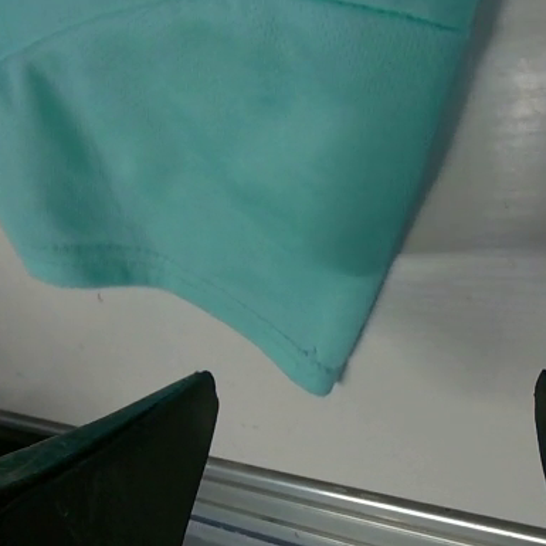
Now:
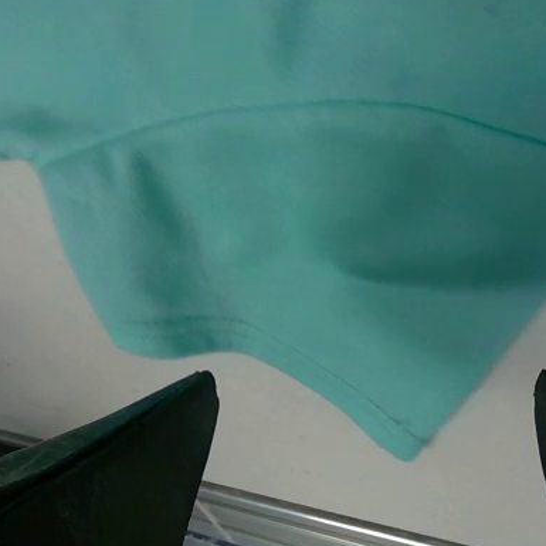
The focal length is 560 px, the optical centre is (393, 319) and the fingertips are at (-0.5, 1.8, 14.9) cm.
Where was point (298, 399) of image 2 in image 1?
[220, 338]
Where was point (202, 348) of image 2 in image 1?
[117, 279]
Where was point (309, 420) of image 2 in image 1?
[234, 362]
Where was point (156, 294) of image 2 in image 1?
[62, 218]
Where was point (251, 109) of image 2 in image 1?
[124, 11]
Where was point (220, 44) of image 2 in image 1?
out of view
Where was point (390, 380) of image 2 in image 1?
[295, 307]
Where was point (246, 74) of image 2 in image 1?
out of view
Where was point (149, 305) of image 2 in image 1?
[54, 229]
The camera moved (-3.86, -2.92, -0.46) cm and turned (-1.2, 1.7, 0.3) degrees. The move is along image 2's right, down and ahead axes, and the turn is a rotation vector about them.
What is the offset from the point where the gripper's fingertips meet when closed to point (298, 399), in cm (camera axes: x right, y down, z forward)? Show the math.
In image 1: (220, 338)
Lens distortion: small
Without the rotation = (220, 338) rotated by (1.2, -1.7, -0.3) degrees = (202, 327)
Parallax in x = 202 - 298 = -96 px
Pixels from centre = 202 - 393 = -191 px
Depth = (focal length * move right - pixels from centre * move ahead) / parallax = (560 * (-3.86) - (-191) * (-0.46)) / (-96) = (-2161.6 - 87.86) / (-96) = -2249.46 / (-96) = 23.4 cm
Right of the camera = (x - centre x) * depth / focal length = (298 - 393) * 23.4 / 560 = -4.0 cm
Down from the camera = (y - centre y) * depth / focal length = (399 - 319) * 23.4 / 560 = 3.3 cm
From the fingertips = (right, down, depth) - fingertips = (-4.0, 3.3, 23.4) - (-0.5, 1.8, 14.9) = (-3.5, 1.5, 8.5) cm
Would closing now pinch that exact spot? no
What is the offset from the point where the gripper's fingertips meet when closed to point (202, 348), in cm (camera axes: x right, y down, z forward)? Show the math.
In image 1: (117, 279)
Lens distortion: small
Without the rotation = (117, 279) rotated by (1.2, -1.7, -0.3) degrees = (95, 268)
Parallax in x = 95 - 202 = -107 px
Pixels from centre = 95 - 393 = -298 px
Depth = (focal length * move right - pixels from centre * move ahead) / parallax = (560 * (-3.86) - (-298) * (-0.46)) / (-107) = (-2161.6 - 137.08) / (-107) = -2298.68 / (-107) = 21.5 cm
Right of the camera = (x - centre x) * depth / focal length = (202 - 393) * 21.5 / 560 = -7.3 cm
Down from the camera = (y - centre y) * depth / focal length = (348 - 319) * 21.5 / 560 = 1.1 cm
From the fingertips = (right, down, depth) - fingertips = (-7.3, 1.1, 21.5) - (-0.5, 1.8, 14.9) = (-6.8, -0.7, 6.6) cm
Would closing now pinch that exact spot? no
